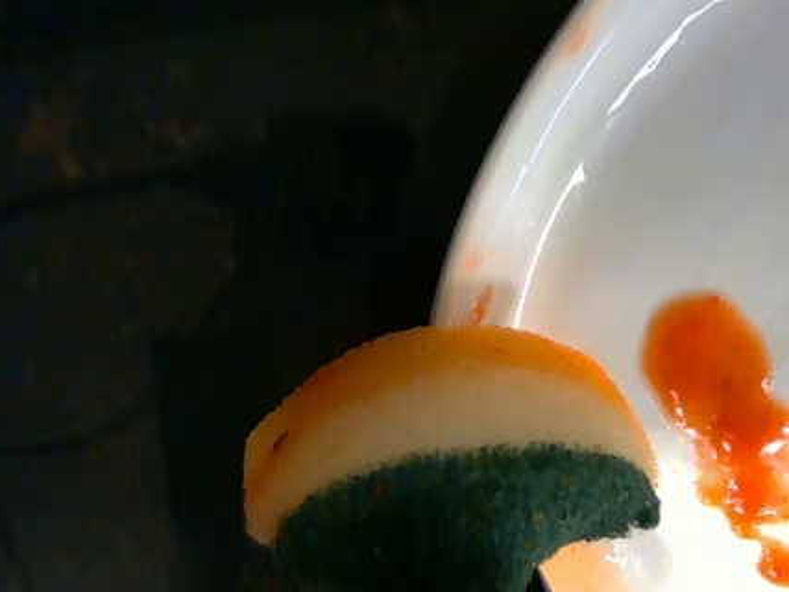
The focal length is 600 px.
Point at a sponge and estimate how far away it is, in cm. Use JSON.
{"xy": [451, 456], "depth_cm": 7.4}
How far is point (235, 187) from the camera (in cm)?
9.5
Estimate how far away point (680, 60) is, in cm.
9.1
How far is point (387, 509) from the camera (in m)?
0.072
